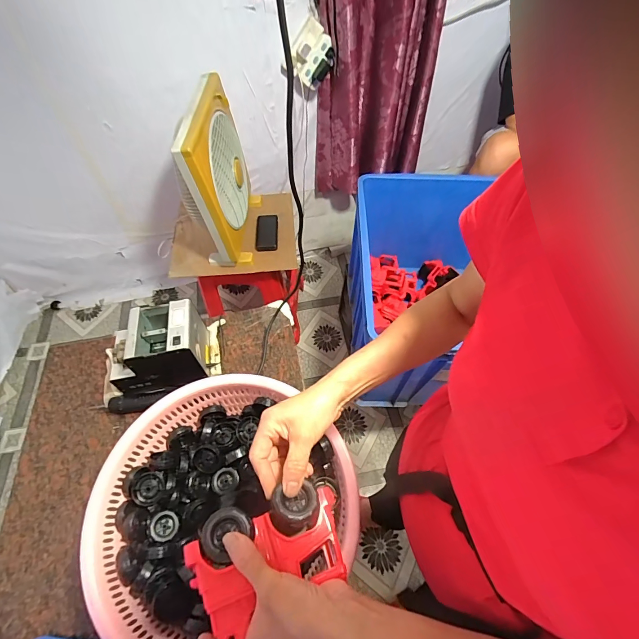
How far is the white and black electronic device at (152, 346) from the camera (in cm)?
73.8
